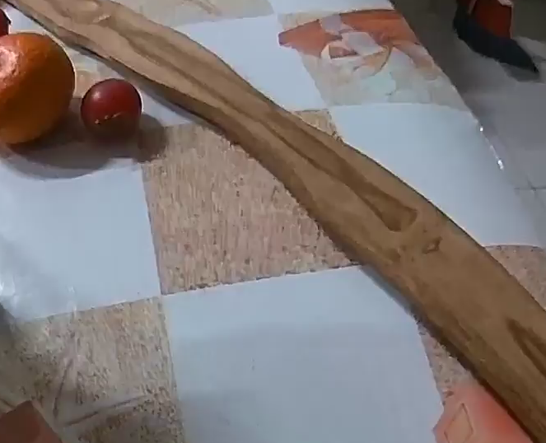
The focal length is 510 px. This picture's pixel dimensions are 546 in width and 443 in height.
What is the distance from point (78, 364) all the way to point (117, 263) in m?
0.03

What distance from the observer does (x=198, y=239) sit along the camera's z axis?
0.14 meters

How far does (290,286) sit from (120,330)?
1.81 inches

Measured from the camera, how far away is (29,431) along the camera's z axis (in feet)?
0.34

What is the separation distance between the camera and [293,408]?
4.50 inches

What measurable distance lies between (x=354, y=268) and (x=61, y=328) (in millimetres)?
80

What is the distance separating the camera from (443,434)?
11.4cm

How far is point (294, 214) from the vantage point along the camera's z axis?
0.15 m

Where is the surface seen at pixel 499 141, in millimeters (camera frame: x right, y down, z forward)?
(516, -209, 1080)

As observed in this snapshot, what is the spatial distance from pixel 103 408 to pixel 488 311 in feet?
0.33

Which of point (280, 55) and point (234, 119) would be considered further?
point (280, 55)

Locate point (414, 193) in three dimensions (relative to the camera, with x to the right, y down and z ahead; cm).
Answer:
(4.1, -0.9, 14.6)

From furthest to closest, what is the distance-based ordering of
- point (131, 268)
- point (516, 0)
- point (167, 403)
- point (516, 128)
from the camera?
point (516, 0), point (516, 128), point (131, 268), point (167, 403)

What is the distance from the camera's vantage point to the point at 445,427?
11.5 centimetres

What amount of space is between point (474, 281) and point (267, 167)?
0.07 meters

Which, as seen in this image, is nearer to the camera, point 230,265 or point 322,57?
point 230,265

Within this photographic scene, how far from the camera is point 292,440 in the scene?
0.11 meters

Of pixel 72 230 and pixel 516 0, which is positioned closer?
pixel 72 230

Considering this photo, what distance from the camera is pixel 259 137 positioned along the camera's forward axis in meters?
0.15

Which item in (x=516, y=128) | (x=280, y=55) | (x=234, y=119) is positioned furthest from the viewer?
(x=516, y=128)

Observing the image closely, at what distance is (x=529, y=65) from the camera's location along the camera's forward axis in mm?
1293

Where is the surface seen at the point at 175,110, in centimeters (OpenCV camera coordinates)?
(-3.2, -3.9, 17.0)

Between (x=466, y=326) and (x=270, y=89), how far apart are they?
4.18 inches
